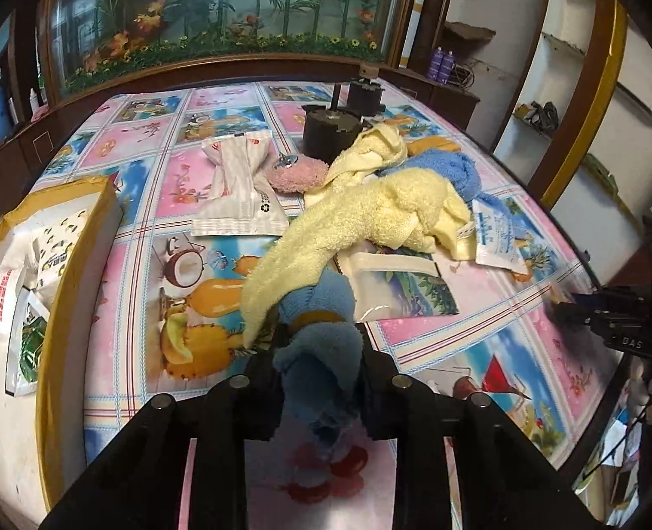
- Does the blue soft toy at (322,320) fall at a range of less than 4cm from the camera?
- no
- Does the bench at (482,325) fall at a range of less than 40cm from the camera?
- yes
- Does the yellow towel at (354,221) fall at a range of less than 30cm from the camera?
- yes
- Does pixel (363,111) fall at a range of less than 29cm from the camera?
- no
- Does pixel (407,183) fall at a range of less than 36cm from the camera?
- yes
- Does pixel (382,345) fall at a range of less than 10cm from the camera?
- no
